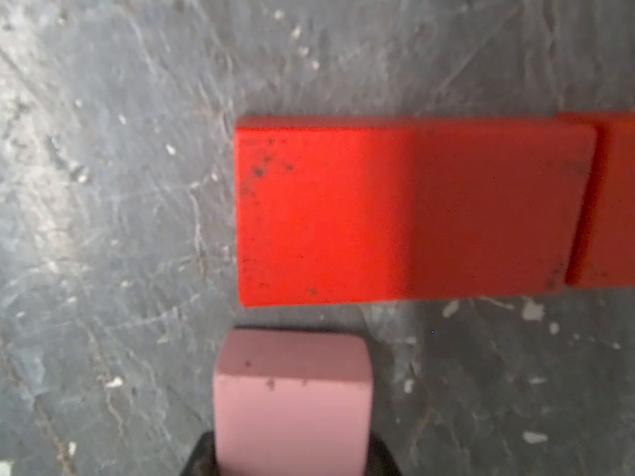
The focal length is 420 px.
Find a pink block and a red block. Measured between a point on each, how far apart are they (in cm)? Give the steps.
Pink block: at (293, 386), depth ≈ 7.8 cm
Red block: at (412, 207), depth ≈ 7.2 cm
Offset in the image plane ≈ 3.7 cm
Depth offset = 7.8 - 7.2 = 0.6 cm
Total distance = sqrt(offset in the image plane^2 + depth offset^2) = sqrt(3.7^2 + 0.6^2) = 3.7 cm
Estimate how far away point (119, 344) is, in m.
0.092
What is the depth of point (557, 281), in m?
0.079
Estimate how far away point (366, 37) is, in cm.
7.6
